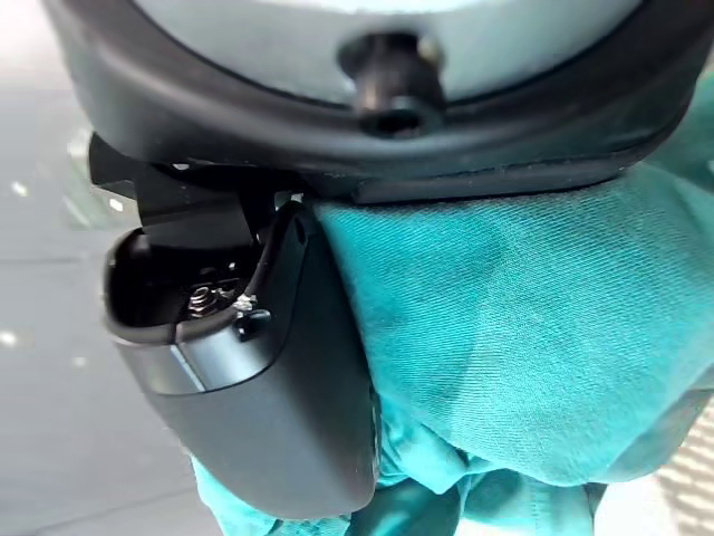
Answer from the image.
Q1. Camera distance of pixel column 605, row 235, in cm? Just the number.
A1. 6.9

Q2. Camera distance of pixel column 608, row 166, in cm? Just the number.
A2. 6.1

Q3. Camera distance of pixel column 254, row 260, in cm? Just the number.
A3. 6.5

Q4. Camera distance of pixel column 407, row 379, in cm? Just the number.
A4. 8.4

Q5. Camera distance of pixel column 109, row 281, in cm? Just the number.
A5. 6.2

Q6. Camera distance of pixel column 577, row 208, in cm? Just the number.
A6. 6.8

